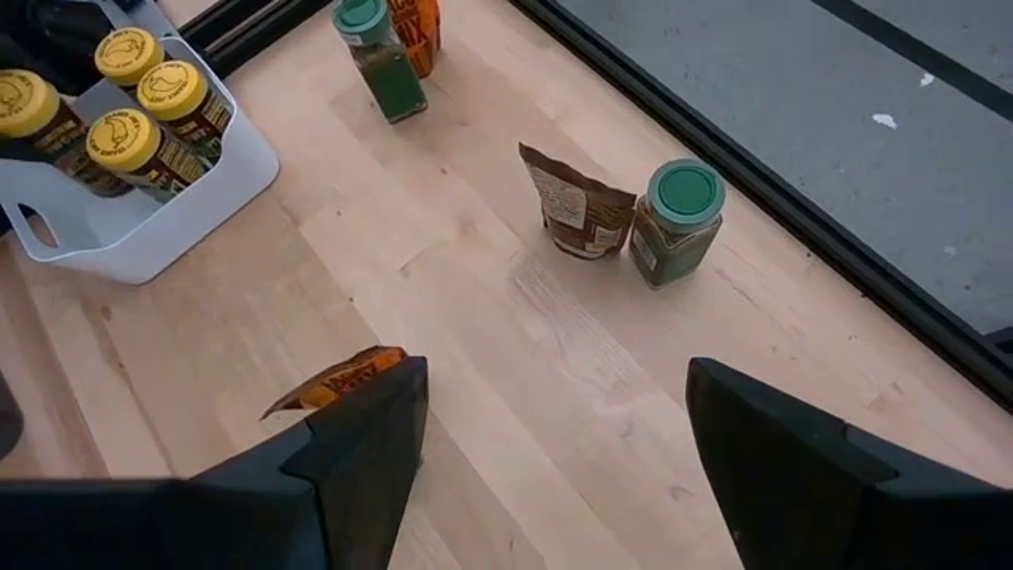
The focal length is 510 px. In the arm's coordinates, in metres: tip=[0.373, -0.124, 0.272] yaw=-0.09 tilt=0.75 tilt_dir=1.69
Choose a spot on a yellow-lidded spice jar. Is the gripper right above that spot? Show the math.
Yellow-lidded spice jar: at (178, 97)
Where the gripper would land: (598, 451)
Error right in the picture ≈ -0.292 m
Error up in the picture ≈ 0.248 m
Picture right, in the arm's axes = (cos(yaw), sin(yaw)) = (cos(-0.09), sin(-0.09)) = (0.996, -0.090)
Picture up, in the arm's axes = (-sin(yaw), cos(yaw)) = (0.090, 0.996)
Move = error right * picture right + error up * picture up = -0.292 * (0.996, -0.090) + 0.248 * (0.090, 0.996) = (-0.269, 0.273) m
Goal = tip + move = (0.373, -0.124) + (-0.269, 0.273) = (0.104, 0.149) m
Distance to move = sqrt((-0.269)^2 + 0.273^2) = 0.383 m
Lined up (within 0.02 m)? 0.383 >= 0.02, so no
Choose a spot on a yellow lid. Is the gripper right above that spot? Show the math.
Yellow lid: at (29, 100)
Where the gripper would land: (598, 451)
Error right in the picture ≈ -0.365 m
Error up in the picture ≈ 0.221 m
Picture right, in the arm's axes = (cos(yaw), sin(yaw)) = (cos(-0.09), sin(-0.09)) = (0.996, -0.090)
Picture up, in the arm's axes = (-sin(yaw), cos(yaw)) = (0.090, 0.996)
Move = error right * picture right + error up * picture up = -0.365 * (0.996, -0.090) + 0.221 * (0.090, 0.996) = (-0.344, 0.253) m
Goal = tip + move = (0.373, -0.124) + (-0.344, 0.253) = (0.029, 0.129) m
Distance to move = sqrt((-0.344)^2 + 0.253^2) = 0.427 m
Lined up (within 0.02 m)? 0.427 >= 0.02, so no
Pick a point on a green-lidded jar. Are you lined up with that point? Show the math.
Green-lidded jar: at (368, 29)
Where the gripper would land: (598, 451)
Error right in the picture ≈ -0.152 m
Error up in the picture ≈ 0.302 m
Picture right, in the arm's axes = (cos(yaw), sin(yaw)) = (cos(-0.09), sin(-0.09)) = (0.996, -0.090)
Picture up, in the arm's axes = (-sin(yaw), cos(yaw)) = (0.090, 0.996)
Move = error right * picture right + error up * picture up = -0.152 * (0.996, -0.090) + 0.302 * (0.090, 0.996) = (-0.124, 0.314) m
Goal = tip + move = (0.373, -0.124) + (-0.124, 0.314) = (0.249, 0.190) m
Distance to move = sqrt((-0.124)^2 + 0.314^2) = 0.338 m
Lined up (within 0.02 m)? 0.338 >= 0.02, so no
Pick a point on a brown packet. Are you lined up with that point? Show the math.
Brown packet: at (586, 208)
Where the gripper would land: (598, 451)
Error right in the picture ≈ 0.003 m
Error up in the picture ≈ 0.153 m
Picture right, in the arm's axes = (cos(yaw), sin(yaw)) = (cos(-0.09), sin(-0.09)) = (0.996, -0.090)
Picture up, in the arm's axes = (-sin(yaw), cos(yaw)) = (0.090, 0.996)
Move = error right * picture right + error up * picture up = 0.003 * (0.996, -0.090) + 0.153 * (0.090, 0.996) = (0.017, 0.152) m
Goal = tip + move = (0.373, -0.124) + (0.017, 0.152) = (0.390, 0.028) m
Distance to move = sqrt(0.017^2 + 0.152^2) = 0.153 m
Lined up (within 0.02 m)? 0.153 >= 0.02, so no
